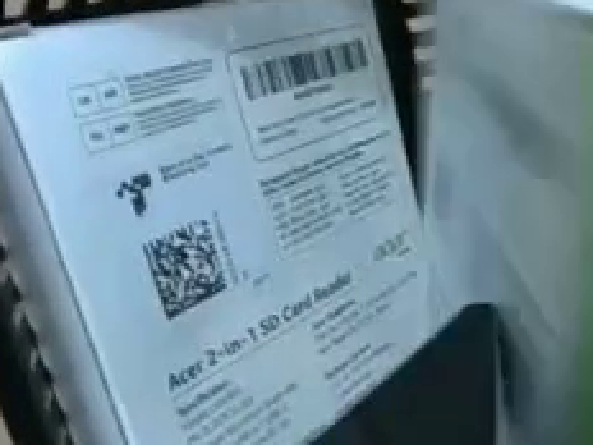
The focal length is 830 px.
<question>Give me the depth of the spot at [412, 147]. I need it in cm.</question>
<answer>18.3 centimeters</answer>
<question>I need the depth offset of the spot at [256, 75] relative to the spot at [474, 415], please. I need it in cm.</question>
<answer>8.0 centimeters</answer>
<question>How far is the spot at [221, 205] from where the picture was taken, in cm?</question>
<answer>14.8 centimeters</answer>
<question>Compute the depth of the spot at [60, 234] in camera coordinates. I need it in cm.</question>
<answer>13.3 centimeters</answer>
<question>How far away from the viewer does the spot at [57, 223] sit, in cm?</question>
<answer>13.3 centimeters</answer>
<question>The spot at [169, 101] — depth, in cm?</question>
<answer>14.3 centimeters</answer>
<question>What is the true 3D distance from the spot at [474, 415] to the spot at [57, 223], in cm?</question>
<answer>7.9 centimeters</answer>
